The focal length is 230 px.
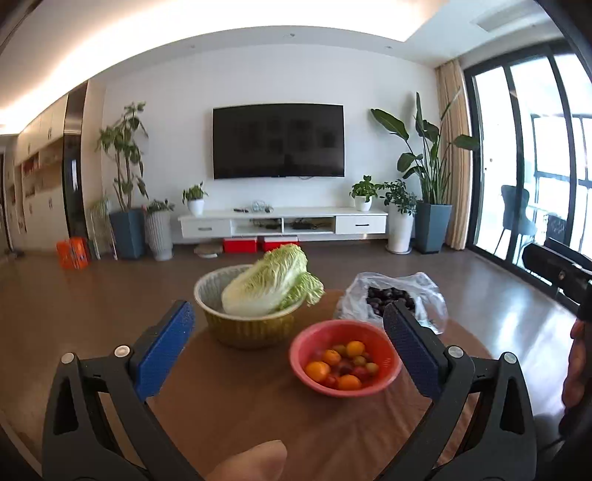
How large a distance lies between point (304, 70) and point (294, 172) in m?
1.216

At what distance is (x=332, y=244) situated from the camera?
248.7 centimetres

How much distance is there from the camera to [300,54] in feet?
6.552

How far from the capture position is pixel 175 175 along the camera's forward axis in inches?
88.27

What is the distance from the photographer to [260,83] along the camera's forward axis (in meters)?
2.076

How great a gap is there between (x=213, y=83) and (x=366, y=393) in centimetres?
281.9

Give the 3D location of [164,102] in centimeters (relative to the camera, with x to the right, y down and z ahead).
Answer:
(-146.5, -158.0, 204.2)

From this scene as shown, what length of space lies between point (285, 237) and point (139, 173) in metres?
1.863

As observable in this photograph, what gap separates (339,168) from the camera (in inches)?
88.83

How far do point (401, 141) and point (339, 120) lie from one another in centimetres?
77.1

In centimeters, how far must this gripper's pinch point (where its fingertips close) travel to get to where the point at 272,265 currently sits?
35.2

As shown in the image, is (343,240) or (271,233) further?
(343,240)

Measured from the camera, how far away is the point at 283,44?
6.413 feet

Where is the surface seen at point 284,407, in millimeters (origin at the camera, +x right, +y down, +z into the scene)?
(-8, 273, 292)

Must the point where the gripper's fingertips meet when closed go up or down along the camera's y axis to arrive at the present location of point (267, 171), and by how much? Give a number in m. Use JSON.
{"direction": "up", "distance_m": 0.701}

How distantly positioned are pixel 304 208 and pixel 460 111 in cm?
225.8

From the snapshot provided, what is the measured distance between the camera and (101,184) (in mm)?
2133

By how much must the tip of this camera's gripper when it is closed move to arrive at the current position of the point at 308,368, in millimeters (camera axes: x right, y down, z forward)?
(31, 177, 194)

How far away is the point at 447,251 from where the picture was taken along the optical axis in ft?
7.363

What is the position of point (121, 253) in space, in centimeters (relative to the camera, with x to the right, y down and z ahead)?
(-186.9, 18.1, 204.8)

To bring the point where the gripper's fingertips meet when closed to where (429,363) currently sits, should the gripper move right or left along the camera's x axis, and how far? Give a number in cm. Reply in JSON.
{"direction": "right", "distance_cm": 5.0}

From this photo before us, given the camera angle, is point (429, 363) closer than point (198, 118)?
Yes

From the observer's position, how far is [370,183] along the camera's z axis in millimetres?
2098

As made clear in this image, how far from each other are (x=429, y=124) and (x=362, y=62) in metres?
1.077

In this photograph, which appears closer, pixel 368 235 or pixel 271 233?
pixel 271 233
